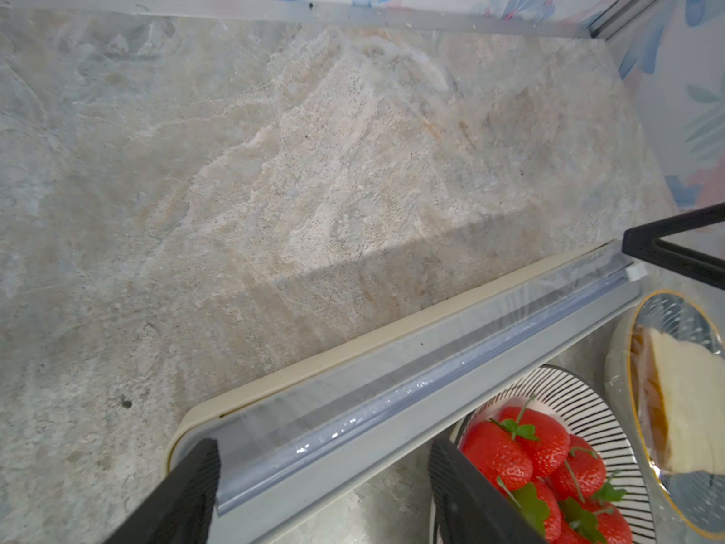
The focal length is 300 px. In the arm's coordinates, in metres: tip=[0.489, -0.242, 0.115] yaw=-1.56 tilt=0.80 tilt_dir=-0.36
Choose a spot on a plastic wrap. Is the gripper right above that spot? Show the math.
Plastic wrap: pixel (657, 406)
Spot straight below the gripper: (270, 408)
Offset right in the image ≈ 0.331 m
Offset up in the image ≈ -0.010 m
Image right, in the arm's axes = (cos(yaw), sin(yaw)) = (cos(-1.56), sin(-1.56)) = (0.011, -1.000)
Image up, in the arm's axes = (-sin(yaw), cos(yaw)) = (1.000, 0.011)
Move = offset right × image right + offset up × image up = 0.331 × (0.011, -1.000) + (-0.010) × (1.000, 0.011) = (-0.006, -0.331) m
New position = tip + move = (0.489, -0.242) + (-0.006, -0.331) = (0.483, -0.573) m
Length of the move = √((-0.006)² + (-0.331)²) = 0.331 m
Lined up (within 0.02 m)? 0.331 ≥ 0.02, so no
